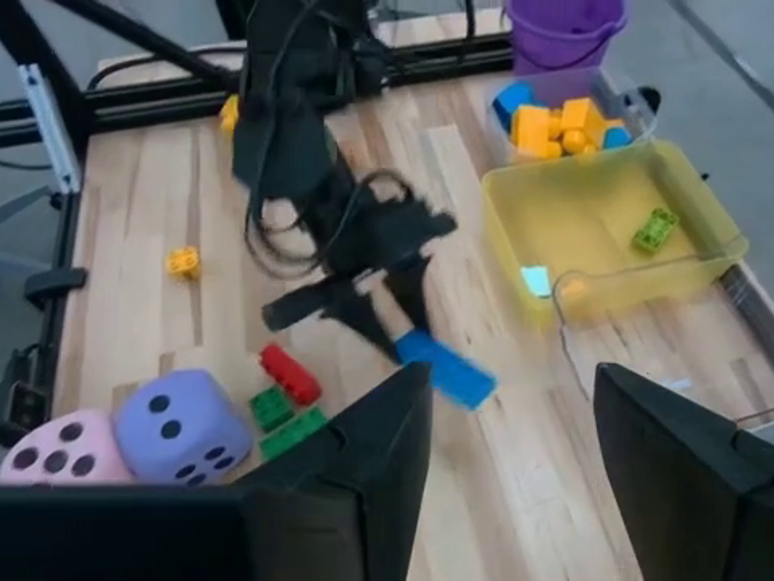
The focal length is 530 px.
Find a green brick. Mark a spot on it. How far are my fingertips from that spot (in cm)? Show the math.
Where the fingertips would meet: at (517, 381), depth ≈ 10.9 cm
Green brick: at (270, 404), depth ≈ 49.6 cm
Ahead = object depth - fingertip depth = 49.6 - 10.9 = 38.7 cm
Right of the fingertips ≈ -19.7 cm
Down from the fingertips ≈ 8.8 cm
Distance = √(ahead² + right² + down²) = √(38.7² + (-19.7)² + 8.8²) = 44.3 cm
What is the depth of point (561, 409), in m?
0.524
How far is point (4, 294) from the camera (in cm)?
151.3
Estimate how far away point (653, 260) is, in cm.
62.9
